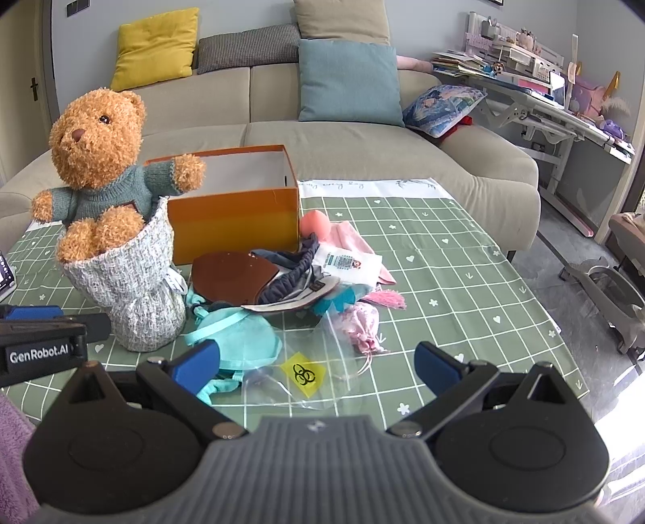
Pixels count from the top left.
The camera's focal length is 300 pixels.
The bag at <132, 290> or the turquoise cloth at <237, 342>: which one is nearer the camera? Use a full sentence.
Of the bag at <132, 290> and the turquoise cloth at <237, 342>, the shallower in depth is the bag.

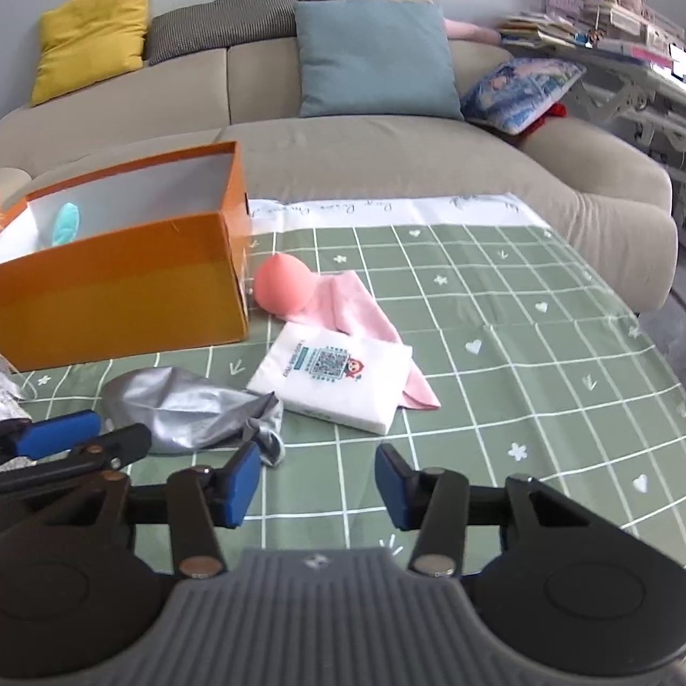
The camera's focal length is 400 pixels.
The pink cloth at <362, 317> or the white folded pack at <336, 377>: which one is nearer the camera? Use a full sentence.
Of the pink cloth at <362, 317> and the white folded pack at <336, 377>, the shallower in depth is the white folded pack.

